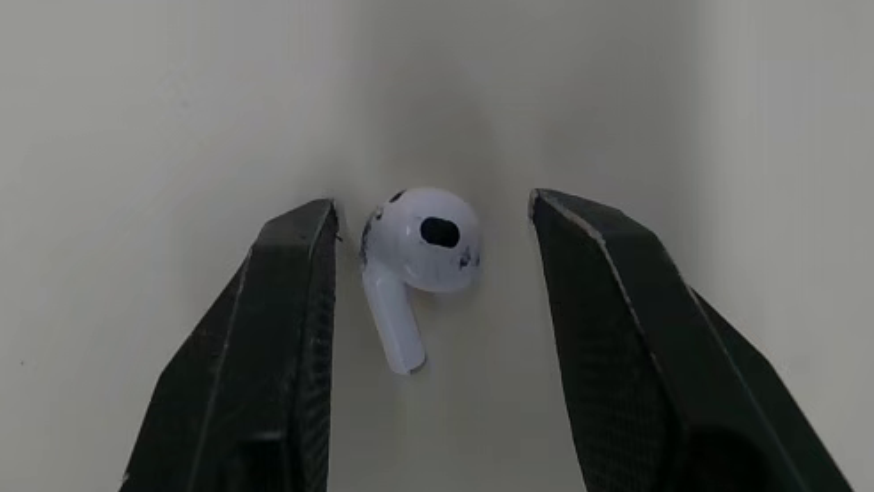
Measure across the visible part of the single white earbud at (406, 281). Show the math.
Physical size ≈ 1.6 cm
Edge pixels: (363, 281), (473, 281)
Apparent size = 473 - 363 = 110 px
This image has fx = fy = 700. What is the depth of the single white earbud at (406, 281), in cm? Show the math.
Depth = focal length · physical size / apparent size = 700 · 1.6 / 110 = 10.2 cm
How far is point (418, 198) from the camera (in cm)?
10.0
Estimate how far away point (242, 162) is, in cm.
10.1
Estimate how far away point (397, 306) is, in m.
0.099
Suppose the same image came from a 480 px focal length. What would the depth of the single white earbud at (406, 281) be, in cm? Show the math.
Depth = focal length · physical size / apparent size = 480 · 1.6 / 110 = 7.0 cm
